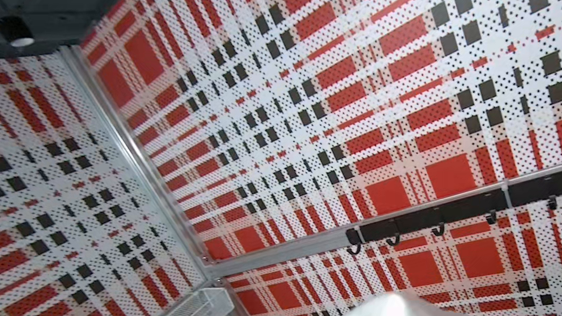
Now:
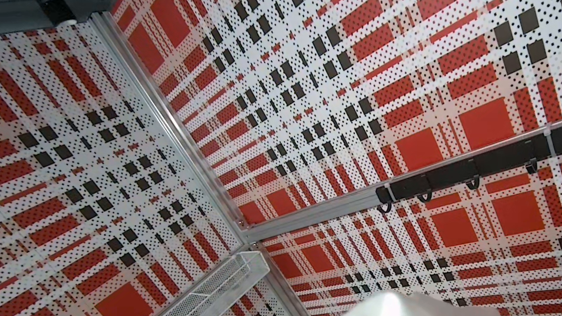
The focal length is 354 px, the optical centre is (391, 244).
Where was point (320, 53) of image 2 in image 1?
[296, 102]
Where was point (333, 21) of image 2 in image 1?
[308, 75]
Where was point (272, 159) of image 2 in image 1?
[241, 197]
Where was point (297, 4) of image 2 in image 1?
[274, 57]
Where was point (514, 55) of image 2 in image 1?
[475, 118]
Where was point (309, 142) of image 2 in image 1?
[281, 182]
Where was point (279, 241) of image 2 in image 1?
[245, 277]
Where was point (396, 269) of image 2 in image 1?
hidden
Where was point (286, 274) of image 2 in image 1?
[251, 311]
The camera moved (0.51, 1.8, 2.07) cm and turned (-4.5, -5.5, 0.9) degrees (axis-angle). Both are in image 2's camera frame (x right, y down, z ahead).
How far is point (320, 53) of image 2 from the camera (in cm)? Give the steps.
Match in image 1: (296, 102)
Lens distortion: small, but non-square pixels can throw off triangulation
Depth ≈ 55.2 cm
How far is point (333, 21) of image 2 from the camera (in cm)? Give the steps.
Match in image 1: (308, 75)
Lens distortion: small, but non-square pixels can throw off triangulation
Depth ≈ 51.7 cm
